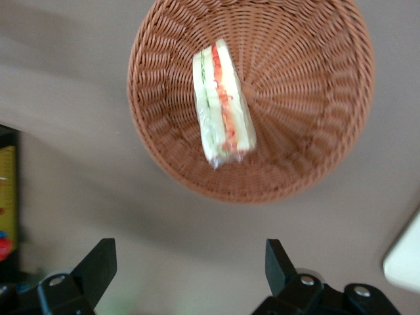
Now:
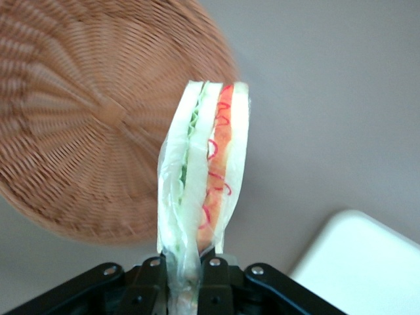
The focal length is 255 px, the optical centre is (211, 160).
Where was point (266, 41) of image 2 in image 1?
out of view
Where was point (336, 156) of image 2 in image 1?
out of view
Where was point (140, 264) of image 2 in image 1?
on the gripper
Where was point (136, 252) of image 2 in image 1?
[273, 206]
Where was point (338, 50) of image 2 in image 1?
out of view
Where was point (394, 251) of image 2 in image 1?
out of view
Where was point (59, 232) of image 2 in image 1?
[221, 198]
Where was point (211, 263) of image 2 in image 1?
on the gripper
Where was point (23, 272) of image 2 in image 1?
[186, 234]
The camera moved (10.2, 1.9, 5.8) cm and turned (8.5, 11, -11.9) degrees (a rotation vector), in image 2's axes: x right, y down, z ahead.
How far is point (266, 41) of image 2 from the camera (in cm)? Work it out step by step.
In image 1: out of view, so can't triangulate
Estimated depth ≈ 29.4 cm
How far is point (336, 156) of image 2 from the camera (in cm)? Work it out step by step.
In image 1: out of view, so can't triangulate
Estimated depth ≈ 32.0 cm
